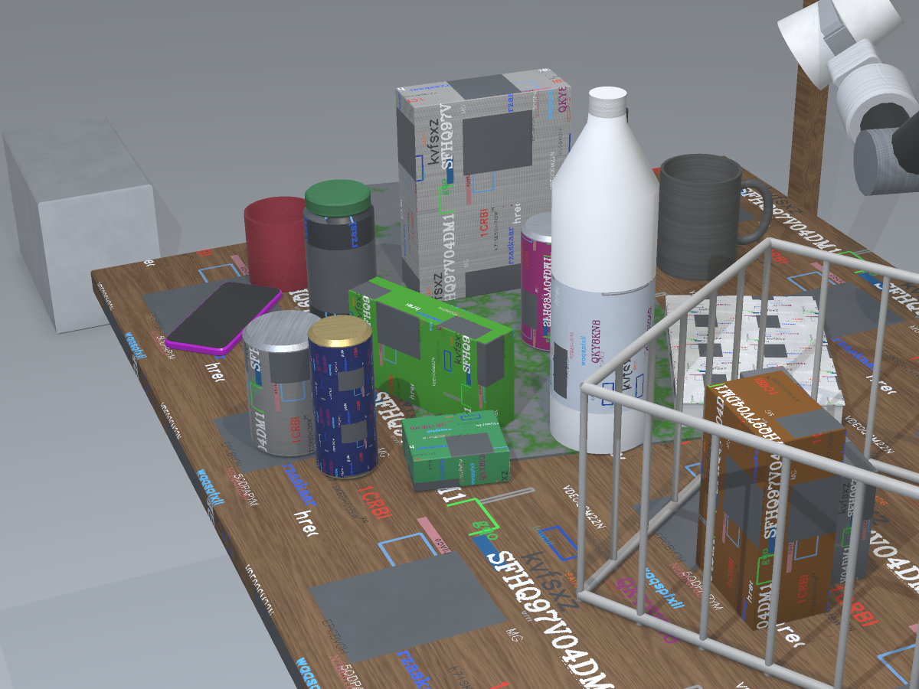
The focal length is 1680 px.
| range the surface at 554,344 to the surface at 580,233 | 0.12m |
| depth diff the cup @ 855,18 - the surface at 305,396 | 0.29m |
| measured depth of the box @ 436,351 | 1.47m |
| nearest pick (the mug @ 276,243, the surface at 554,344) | the surface at 554,344 |
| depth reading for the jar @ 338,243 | 1.61m |
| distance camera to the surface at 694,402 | 1.47m |
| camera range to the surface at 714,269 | 1.74m |
